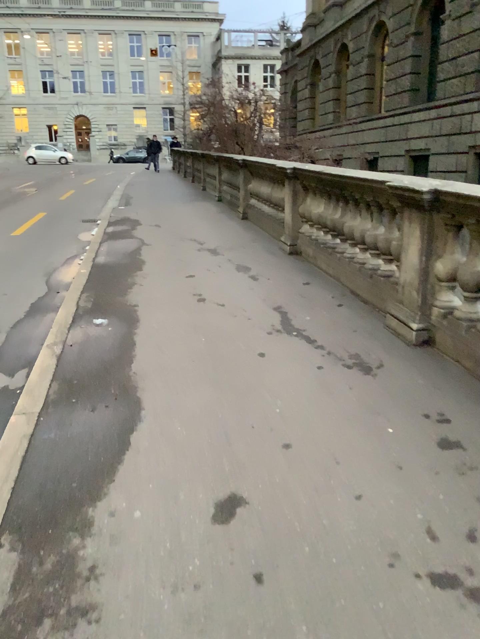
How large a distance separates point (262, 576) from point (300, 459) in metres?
0.70

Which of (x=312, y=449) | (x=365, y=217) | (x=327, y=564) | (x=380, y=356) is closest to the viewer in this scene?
(x=327, y=564)

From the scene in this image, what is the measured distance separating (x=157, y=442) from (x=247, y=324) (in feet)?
5.49

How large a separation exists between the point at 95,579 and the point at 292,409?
1.39m

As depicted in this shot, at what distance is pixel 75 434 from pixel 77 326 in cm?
168

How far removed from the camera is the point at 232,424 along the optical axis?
2775mm

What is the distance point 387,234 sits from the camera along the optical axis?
418 centimetres

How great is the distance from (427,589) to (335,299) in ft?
10.3

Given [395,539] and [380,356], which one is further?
[380,356]

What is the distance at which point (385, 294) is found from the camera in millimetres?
4070

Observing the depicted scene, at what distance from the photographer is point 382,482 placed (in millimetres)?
2268

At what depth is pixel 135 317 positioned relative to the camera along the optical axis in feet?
14.4

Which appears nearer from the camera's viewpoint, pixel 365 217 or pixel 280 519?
pixel 280 519

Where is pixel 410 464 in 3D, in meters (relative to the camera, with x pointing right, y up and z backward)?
(0.77, -0.68, -2.38)

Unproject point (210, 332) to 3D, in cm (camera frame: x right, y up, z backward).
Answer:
(-22, -15, -402)

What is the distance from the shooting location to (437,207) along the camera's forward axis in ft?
11.3

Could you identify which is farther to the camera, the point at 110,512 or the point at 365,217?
the point at 365,217

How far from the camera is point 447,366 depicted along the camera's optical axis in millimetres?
3285

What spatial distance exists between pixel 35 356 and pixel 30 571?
2.24 m

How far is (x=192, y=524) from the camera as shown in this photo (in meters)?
2.07

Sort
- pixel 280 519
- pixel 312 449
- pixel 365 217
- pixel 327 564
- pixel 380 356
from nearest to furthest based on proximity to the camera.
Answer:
pixel 327 564, pixel 280 519, pixel 312 449, pixel 380 356, pixel 365 217

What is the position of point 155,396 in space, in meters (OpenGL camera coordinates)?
(-0.49, -0.49, -3.09)

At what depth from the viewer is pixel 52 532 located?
2053 millimetres
